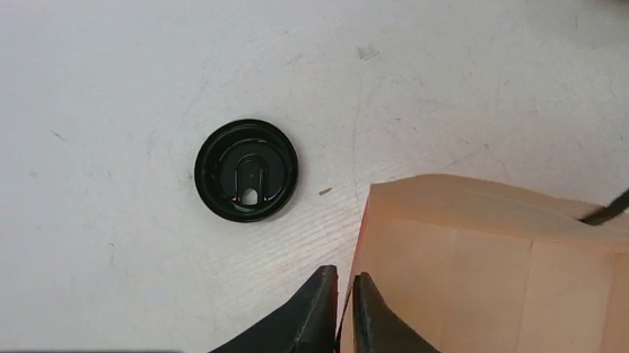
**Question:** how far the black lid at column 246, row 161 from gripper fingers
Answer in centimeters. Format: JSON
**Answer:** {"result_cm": 27.1}

